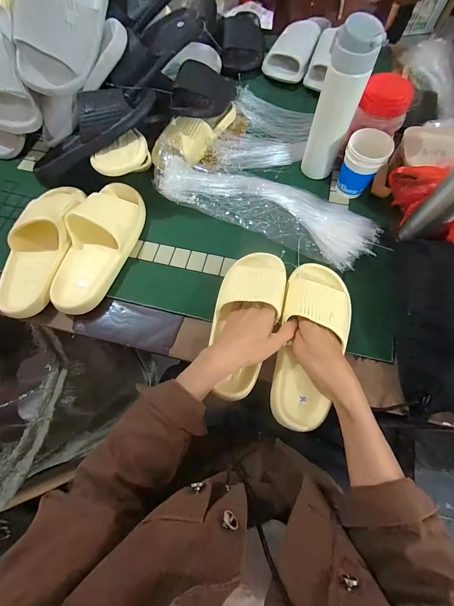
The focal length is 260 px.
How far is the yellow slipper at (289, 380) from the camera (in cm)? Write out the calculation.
Opposite edges: (325, 266), (299, 432)
Real size parallel to the image plane ≈ 24.6 cm
Apparent size = √((325 - 299)² + (432 - 266)²) = 168 px
Distance = focal length × real size / apparent size = 260 × 24.6 / 168 = 38.1 cm
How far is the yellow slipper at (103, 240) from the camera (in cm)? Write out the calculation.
Opposite edges: (128, 185), (54, 307)
Real size parallel to the image plane ≈ 24.7 cm
Apparent size = √((128 - 54)² + (307 - 185)²) = 143 px
Distance = focal length × real size / apparent size = 260 × 24.7 / 143 = 44.9 cm
